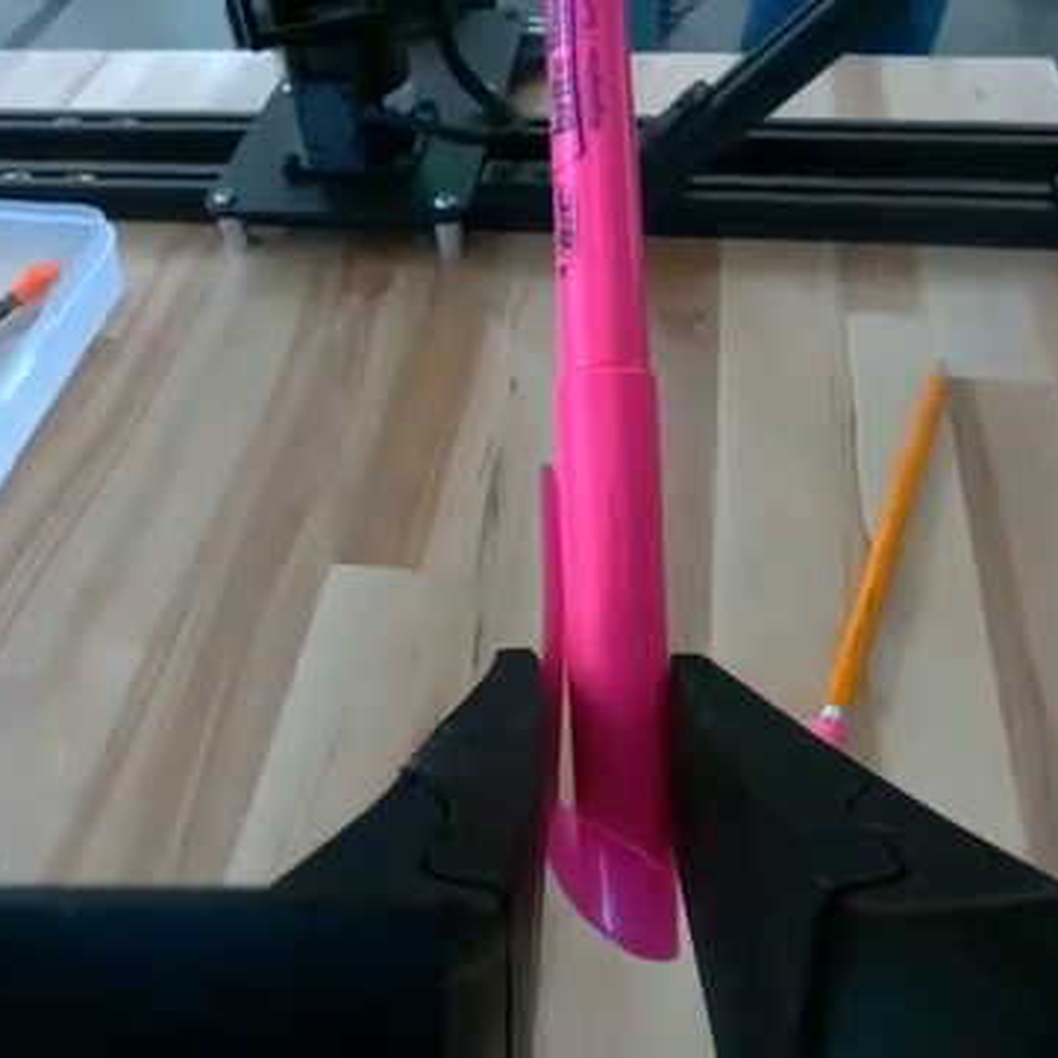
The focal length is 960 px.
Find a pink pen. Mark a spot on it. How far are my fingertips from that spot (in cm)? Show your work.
Where the fingertips would meet: pixel (623, 704), depth ≈ 11.0 cm
Pink pen: pixel (609, 836), depth ≈ 9.4 cm
Ahead = object depth − fingertip depth = 9.4 − 11.0 = -1.6 cm
Right of the fingertips ≈ -0.3 cm
Down from the fingertips ≈ 1.0 cm
Total distance = √(ahead² + right² + down²) = √((-1.6)² + (-0.3)² + 1.0²) = 1.9 cm
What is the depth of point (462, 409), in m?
0.39
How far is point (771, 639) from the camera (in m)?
0.31
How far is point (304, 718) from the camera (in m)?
0.30
